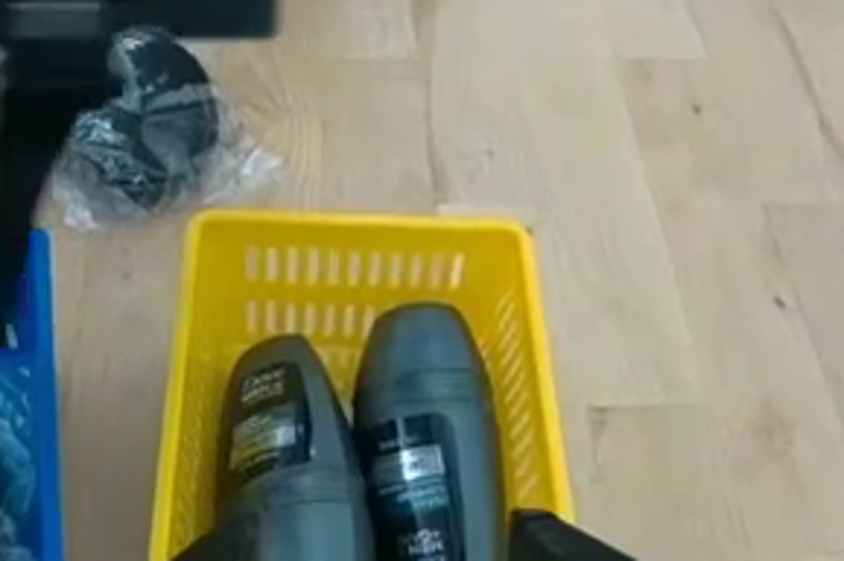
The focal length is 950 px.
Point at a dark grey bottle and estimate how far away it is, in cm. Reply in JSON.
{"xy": [290, 483], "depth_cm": 27.4}
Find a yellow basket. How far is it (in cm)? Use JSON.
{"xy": [302, 276], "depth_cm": 32.6}
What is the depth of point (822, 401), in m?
0.348
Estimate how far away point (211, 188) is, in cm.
39.6
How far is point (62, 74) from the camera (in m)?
0.206
